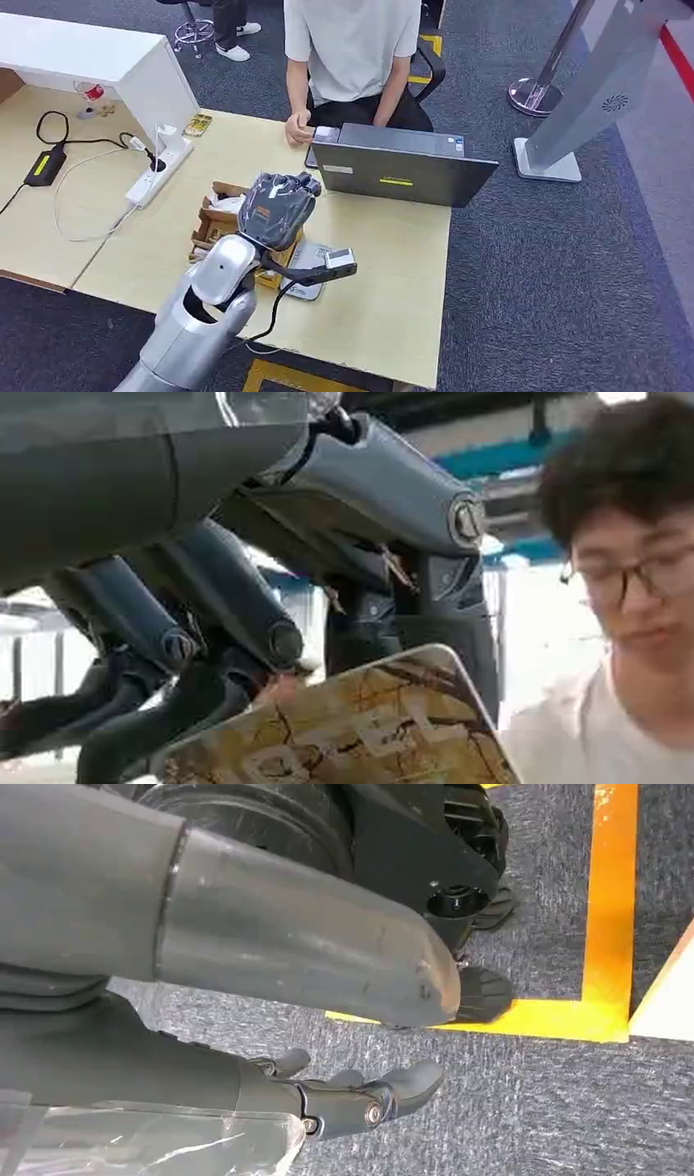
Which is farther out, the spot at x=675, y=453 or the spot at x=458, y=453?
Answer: In terms of distance to the camera, between the spot at x=675, y=453 and the spot at x=458, y=453 the larger belongs to the spot at x=458, y=453.
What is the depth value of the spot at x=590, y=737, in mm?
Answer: In this image, the depth of the spot at x=590, y=737 is roughly 747 mm.
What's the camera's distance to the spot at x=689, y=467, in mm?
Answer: In camera coordinates, the spot at x=689, y=467 has a depth of 624 mm.
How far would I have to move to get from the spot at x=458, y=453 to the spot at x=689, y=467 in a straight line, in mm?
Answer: As the crow flies, the spot at x=458, y=453 to the spot at x=689, y=467 is 2992 mm.
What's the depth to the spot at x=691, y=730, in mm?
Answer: Seen from the camera, the spot at x=691, y=730 lies at a depth of 703 mm.
